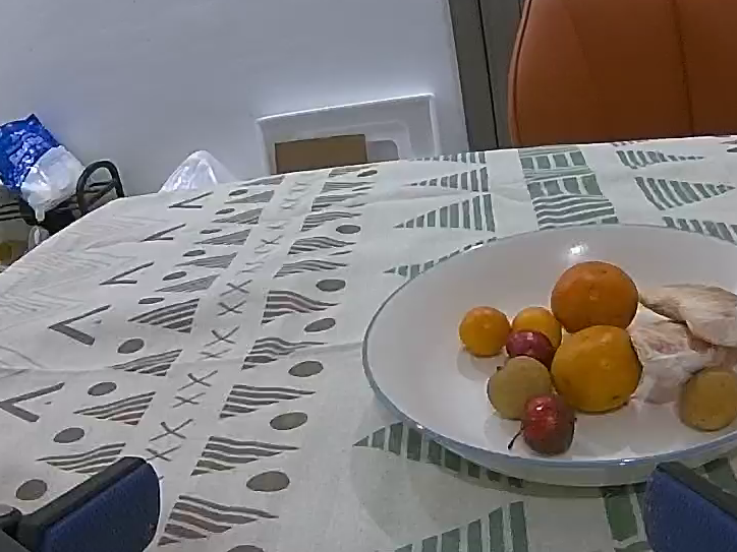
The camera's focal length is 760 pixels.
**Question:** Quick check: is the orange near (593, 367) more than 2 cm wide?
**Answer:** Yes

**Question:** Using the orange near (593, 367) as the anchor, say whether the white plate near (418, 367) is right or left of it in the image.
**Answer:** Left

